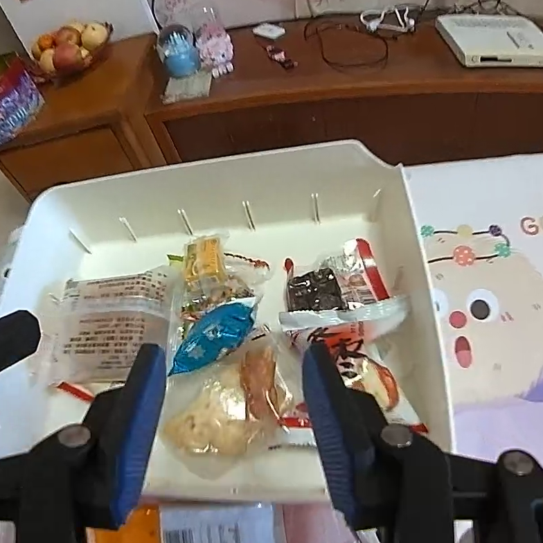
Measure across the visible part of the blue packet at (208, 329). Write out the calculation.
Physical size ≈ 3.0 cm
Endpoints: (200, 316), (223, 355)
Apparent size = √((223 − 200)² + (355 − 316)²) = 45 px
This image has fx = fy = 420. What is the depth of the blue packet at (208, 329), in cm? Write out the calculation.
Depth = focal length × physical size / apparent size = 420 × 3.0 / 45 = 28.0 cm
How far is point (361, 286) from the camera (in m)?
0.32
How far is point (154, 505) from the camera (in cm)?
23.0
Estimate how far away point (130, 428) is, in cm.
8.5
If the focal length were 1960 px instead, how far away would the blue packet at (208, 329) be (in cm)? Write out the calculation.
Depth = focal length × physical size / apparent size = 1960 × 3.0 / 45 = 130.7 cm
